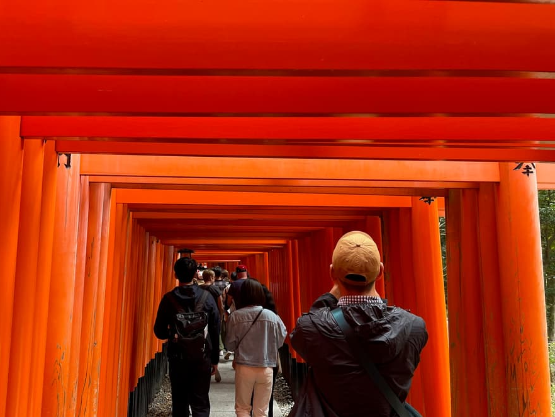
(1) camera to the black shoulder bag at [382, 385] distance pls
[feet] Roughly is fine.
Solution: It's 7 feet away.
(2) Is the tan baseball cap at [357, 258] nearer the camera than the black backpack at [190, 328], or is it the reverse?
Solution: That would be the tan baseball cap.
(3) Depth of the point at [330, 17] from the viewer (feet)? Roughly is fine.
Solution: About 5 feet from the camera.
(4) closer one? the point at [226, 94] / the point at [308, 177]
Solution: I'd say the point at [226, 94].
